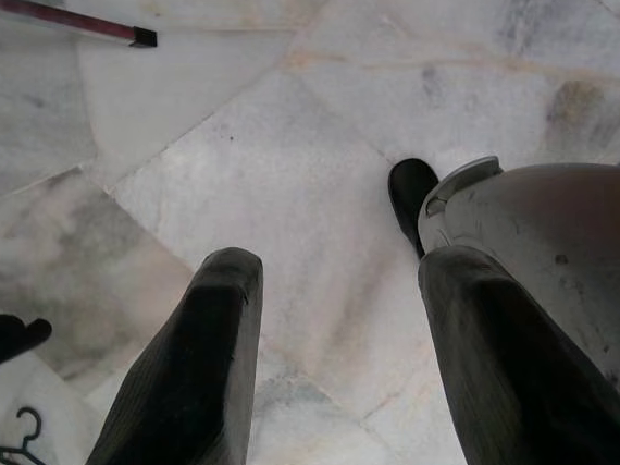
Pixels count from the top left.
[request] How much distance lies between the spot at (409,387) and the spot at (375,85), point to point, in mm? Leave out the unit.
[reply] 427
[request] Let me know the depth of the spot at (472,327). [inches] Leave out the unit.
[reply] 2.8
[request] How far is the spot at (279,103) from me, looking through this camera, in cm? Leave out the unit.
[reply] 61.1
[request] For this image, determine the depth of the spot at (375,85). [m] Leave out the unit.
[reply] 0.594
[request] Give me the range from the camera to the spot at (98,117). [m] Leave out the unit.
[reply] 0.646
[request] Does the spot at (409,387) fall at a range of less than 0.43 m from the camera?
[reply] no
